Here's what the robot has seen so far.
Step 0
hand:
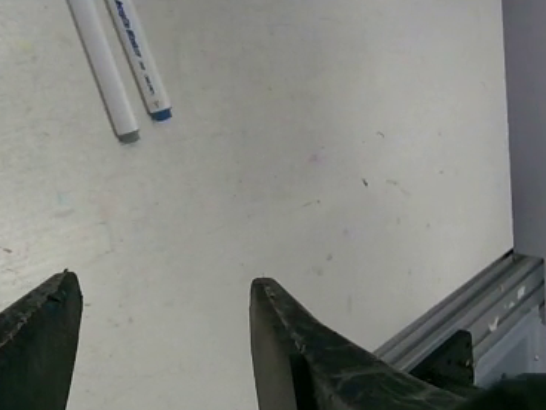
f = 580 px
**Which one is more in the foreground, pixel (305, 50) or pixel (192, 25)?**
pixel (192, 25)

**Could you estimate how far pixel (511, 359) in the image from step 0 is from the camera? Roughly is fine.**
around 0.76 meters

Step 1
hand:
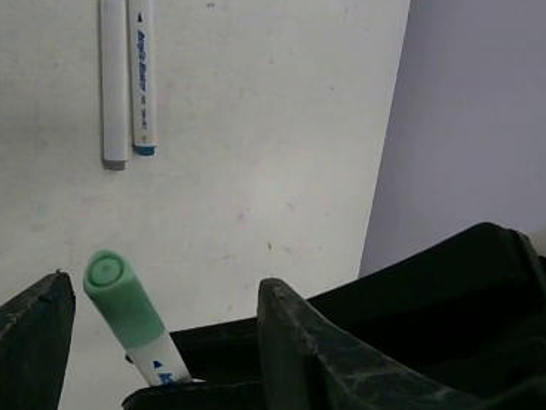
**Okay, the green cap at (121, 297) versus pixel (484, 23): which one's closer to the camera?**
the green cap at (121, 297)

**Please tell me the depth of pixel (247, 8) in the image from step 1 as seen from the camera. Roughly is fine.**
around 0.42 meters

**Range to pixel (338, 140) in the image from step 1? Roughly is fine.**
around 0.63 meters

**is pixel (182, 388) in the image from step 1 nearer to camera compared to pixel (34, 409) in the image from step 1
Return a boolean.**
false

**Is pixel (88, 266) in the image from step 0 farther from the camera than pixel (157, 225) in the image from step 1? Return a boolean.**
false

